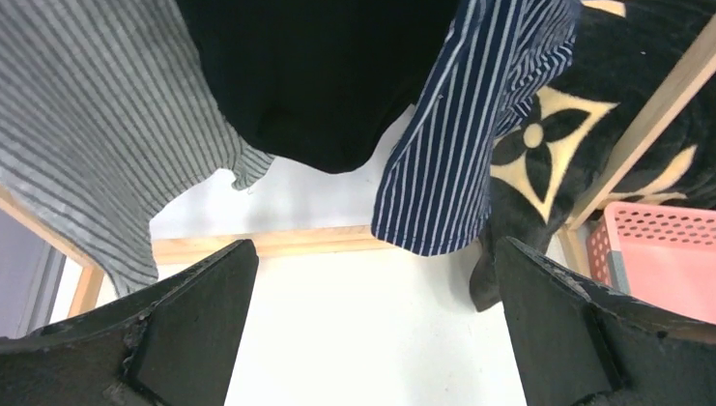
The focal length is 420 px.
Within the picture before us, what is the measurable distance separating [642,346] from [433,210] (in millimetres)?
193

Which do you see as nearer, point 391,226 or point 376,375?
point 391,226

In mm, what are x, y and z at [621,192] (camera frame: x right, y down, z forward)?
(305, -12, 463)

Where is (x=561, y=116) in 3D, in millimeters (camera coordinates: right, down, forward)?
(201, -85, 397)

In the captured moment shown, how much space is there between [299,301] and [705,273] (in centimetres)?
51.2

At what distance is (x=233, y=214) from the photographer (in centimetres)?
56.6

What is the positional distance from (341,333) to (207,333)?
390 mm

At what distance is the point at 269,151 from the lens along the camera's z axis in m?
0.247

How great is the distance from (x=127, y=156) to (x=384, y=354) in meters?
0.326

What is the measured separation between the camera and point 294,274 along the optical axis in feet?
1.703

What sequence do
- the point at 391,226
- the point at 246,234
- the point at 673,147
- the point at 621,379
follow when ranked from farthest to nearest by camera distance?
the point at 246,234 > the point at 673,147 > the point at 391,226 > the point at 621,379

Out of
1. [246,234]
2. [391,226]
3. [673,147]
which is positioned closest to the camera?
[391,226]

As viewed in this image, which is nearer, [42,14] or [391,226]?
[42,14]

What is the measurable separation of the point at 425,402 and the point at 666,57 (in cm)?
44.1

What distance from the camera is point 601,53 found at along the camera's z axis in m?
0.415

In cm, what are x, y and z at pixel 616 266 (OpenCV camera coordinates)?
(27.7, 6.8, 43.1)

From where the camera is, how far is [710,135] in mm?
413

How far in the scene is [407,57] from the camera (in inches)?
10.76

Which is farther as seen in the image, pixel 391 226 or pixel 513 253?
pixel 391 226

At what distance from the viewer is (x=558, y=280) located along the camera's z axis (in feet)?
0.319

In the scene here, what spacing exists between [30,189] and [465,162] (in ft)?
0.728

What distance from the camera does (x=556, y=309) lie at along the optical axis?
9.6 centimetres

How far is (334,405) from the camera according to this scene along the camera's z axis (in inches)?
17.38
